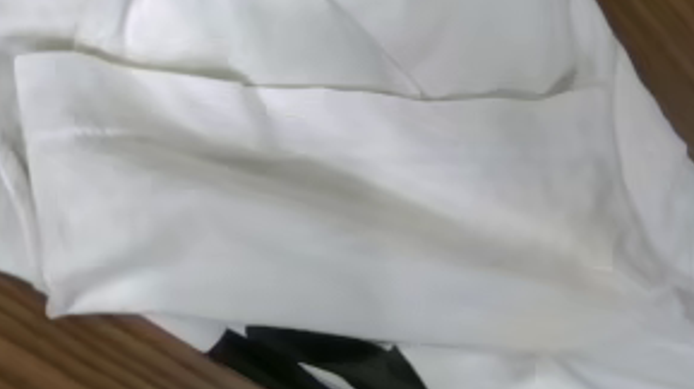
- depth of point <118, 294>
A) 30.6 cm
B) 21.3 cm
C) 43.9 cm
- B)
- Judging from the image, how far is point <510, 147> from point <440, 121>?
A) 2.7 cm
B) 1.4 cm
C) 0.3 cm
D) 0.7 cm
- A)
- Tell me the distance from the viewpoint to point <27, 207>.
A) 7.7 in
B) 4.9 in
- A)
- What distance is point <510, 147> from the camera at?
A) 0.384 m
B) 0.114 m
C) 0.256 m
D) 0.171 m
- C)
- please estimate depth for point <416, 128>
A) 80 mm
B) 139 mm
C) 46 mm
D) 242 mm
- D)
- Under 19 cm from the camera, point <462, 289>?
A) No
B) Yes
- A)
